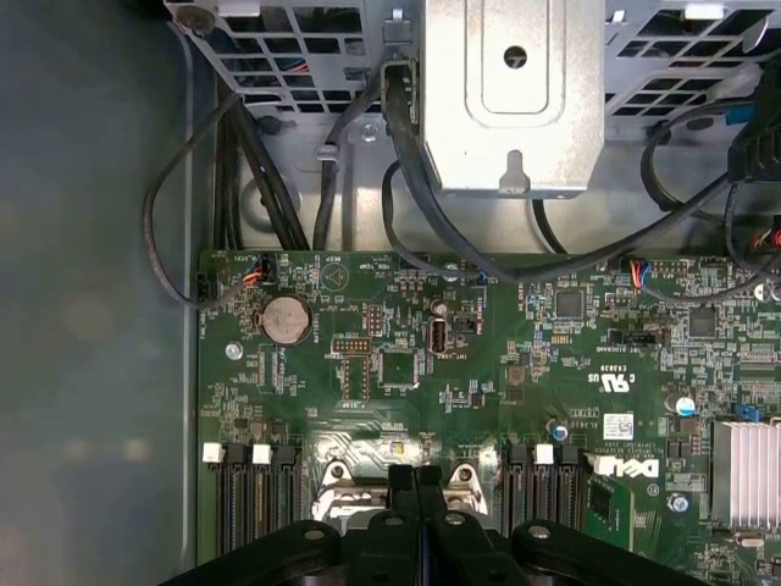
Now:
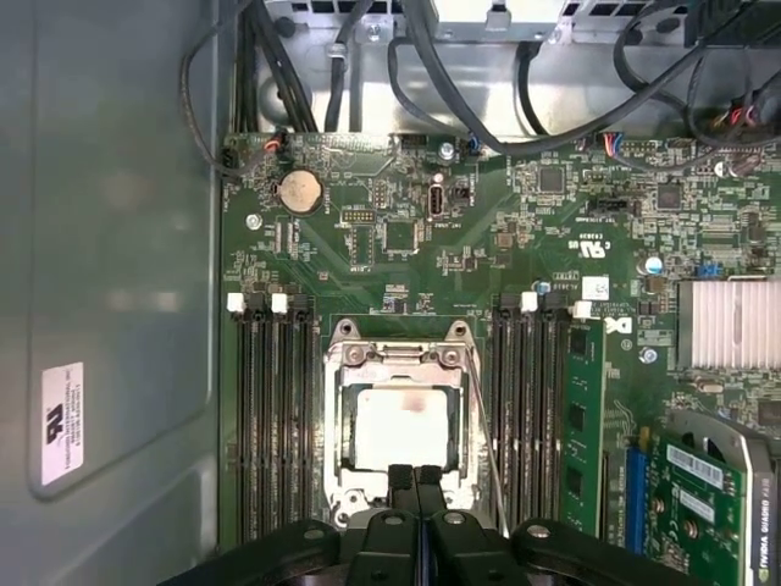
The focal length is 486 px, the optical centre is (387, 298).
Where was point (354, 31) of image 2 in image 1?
[346, 131]
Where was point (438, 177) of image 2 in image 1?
[441, 309]
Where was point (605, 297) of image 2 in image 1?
[630, 436]
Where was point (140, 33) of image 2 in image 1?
[87, 193]
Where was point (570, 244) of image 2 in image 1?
[590, 378]
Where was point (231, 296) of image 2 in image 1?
[207, 445]
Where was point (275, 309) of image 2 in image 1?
[256, 460]
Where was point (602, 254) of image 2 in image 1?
[625, 388]
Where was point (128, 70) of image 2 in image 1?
[69, 247]
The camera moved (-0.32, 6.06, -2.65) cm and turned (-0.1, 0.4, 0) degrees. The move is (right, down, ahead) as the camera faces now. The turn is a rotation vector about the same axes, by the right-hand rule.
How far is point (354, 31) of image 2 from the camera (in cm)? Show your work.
Same point in image 1: (346, 131)
Lens distortion: small
With the camera's turn undone = (346, 131) rotated by (0.1, -0.4, 0) degrees = (343, 130)
Parallax in y = 130 - 31 = 99 px
Pixels from centre = 130 - 298 = -168 px
Depth = (focal length * move down - pixels from centre * move ahead) / parallax = (486 * 6.06 - (-168) * (-2.65)) / 99 = (2945.16 - 445.2) / 99 = 2499.96 / 99 = 25.3 cm
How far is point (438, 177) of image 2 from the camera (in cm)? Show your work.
Same point in image 1: (441, 309)
Lens distortion: small
With the camera's turn undone = (441, 309) rotated by (0.1, -0.4, 0) degrees = (438, 308)
Parallax in y = 308 - 177 = 131 px
Pixels from centre = 308 - 298 = 10 px
Depth = (focal length * move down - pixels from centre * move ahead) / parallax = (486 * 6.06 - 10 * (-2.65)) / 131 = (2945.16 - (-26.5)) / 131 = 2971.66 / 131 = 22.7 cm
